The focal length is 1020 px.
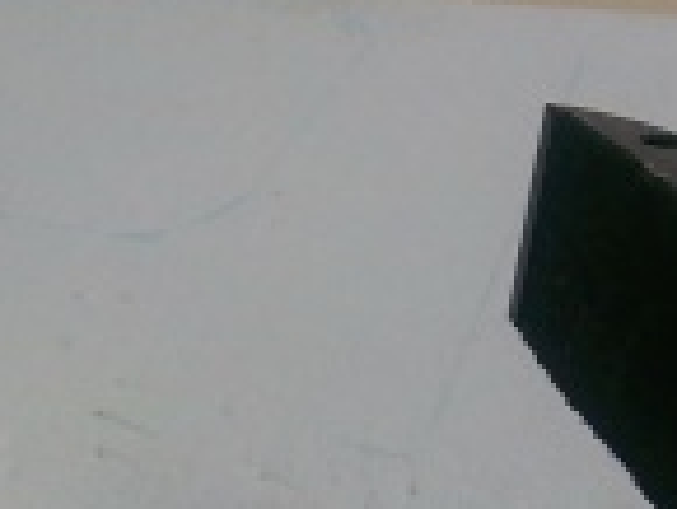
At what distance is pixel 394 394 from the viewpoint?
221 millimetres

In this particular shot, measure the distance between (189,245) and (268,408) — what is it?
0.07 m

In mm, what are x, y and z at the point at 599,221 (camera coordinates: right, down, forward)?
(24, -3, 106)

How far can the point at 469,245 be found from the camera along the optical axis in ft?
0.88

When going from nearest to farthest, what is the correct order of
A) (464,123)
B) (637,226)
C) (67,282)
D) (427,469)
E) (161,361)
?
(637,226) < (427,469) < (161,361) < (67,282) < (464,123)

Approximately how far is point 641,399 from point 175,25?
33.6cm

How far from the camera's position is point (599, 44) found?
14.81 inches

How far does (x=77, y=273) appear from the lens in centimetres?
25.8

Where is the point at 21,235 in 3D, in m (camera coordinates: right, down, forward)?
(-0.088, -0.005, 0.272)

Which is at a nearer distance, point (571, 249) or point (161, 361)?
point (571, 249)

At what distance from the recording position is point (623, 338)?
4.07 inches

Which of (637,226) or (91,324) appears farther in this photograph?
(91,324)

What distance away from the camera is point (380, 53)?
1.229ft

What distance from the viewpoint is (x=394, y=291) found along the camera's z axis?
0.827 feet

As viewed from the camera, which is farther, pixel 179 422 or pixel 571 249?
pixel 179 422

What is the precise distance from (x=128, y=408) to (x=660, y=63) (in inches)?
8.99

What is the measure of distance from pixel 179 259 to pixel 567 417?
0.10 m

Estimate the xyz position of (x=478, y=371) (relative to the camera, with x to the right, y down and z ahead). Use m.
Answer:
(0.028, 0.024, 0.229)

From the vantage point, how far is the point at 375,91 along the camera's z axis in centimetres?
34.9

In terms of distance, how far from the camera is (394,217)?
0.921ft

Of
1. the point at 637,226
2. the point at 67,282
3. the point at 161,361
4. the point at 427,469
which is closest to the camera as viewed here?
the point at 637,226

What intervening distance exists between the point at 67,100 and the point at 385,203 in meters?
0.13

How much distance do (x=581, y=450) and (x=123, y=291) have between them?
0.357 feet
